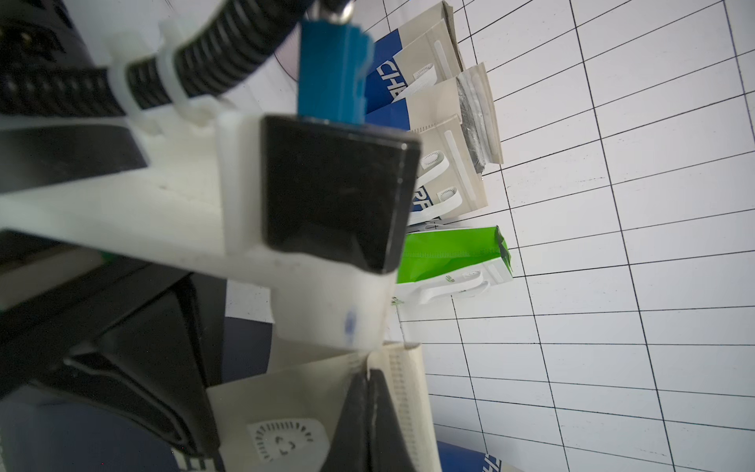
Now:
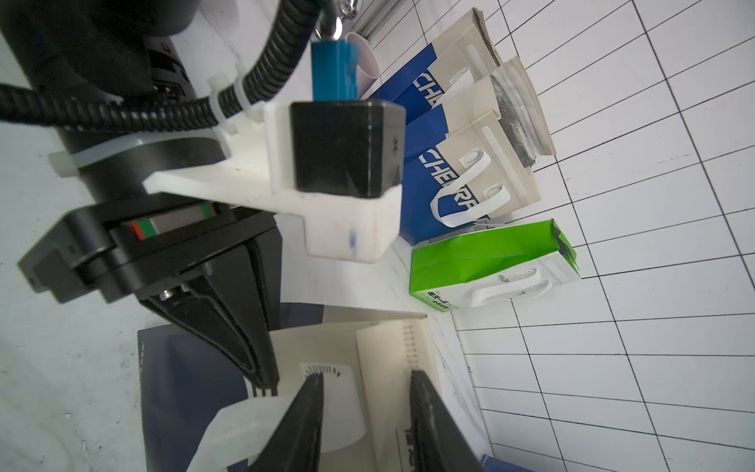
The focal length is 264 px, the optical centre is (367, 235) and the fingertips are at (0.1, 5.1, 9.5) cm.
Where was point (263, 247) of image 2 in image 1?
[199, 287]
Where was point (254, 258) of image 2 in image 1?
[187, 306]
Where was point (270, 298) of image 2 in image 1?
[209, 350]
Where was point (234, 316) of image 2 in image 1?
[153, 391]
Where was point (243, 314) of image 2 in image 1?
[167, 385]
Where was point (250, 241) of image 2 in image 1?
[182, 283]
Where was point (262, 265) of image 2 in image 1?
[199, 312]
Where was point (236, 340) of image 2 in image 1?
[156, 412]
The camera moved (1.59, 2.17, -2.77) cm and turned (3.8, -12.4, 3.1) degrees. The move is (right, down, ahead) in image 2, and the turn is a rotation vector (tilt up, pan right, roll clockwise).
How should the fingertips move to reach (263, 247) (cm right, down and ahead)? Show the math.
Same point in image 1: (199, 287)
Lens distortion: small
Without the rotation = (199, 287) rotated by (-3.8, 12.4, -3.1) degrees = (272, 306)
Parallax in y = 306 − 247 = 59 px
Pixels from centre = 306 − 235 = 71 px
Depth = (focal length × move down − pixels from centre × move ahead) / parallax = (264 × 2.17 − 71 × (-2.77)) / 59 = (572.88 − (-196.67)) / 59 = 769.55 / 59 = 13.0 cm
Right of the camera = (x − centre x) × depth / focal length = (263 − 367) × 13.0 / 264 = -5.1 cm
Down from the camera = (y − centre y) × depth / focal length = (247 − 235) × 13.0 / 264 = 0.6 cm
From the fingertips = (right, down, depth) − fingertips = (-5.1, 0.6, 13.0) − (0.1, 5.1, 9.5) = (-5.2, -4.5, 3.5) cm
Is that point where the fingertips would close? no
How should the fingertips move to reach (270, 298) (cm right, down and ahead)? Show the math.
Same point in image 1: (209, 350)
Lens distortion: small
Without the rotation = (209, 350) rotated by (-3.8, 12.4, -3.1) degrees = (281, 366)
Parallax in y = 366 − 298 = 68 px
Pixels from centre = 366 − 235 = 131 px
Depth = (focal length × move down − pixels from centre × move ahead) / parallax = (264 × 2.17 − 131 × (-2.77)) / 68 = (572.88 − (-362.87)) / 68 = 935.75 / 68 = 13.8 cm
Right of the camera ≈ -5.0 cm
Down from the camera ≈ 3.1 cm
From the fingertips = (right, down, depth) − fingertips = (-5.0, 3.1, 13.8) − (0.1, 5.1, 9.5) = (-5.1, -2.0, 4.3) cm
Is that point where the fingertips would close? no
